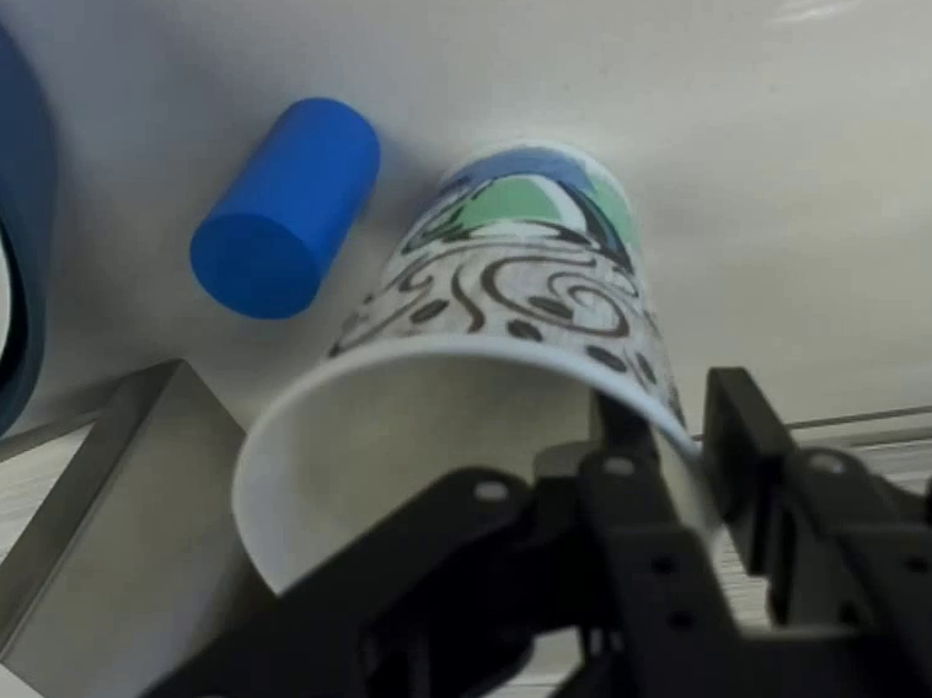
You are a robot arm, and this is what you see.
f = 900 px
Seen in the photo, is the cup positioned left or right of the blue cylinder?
right

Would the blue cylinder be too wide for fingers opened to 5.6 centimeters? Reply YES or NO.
NO

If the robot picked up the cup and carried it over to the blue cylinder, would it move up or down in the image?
up

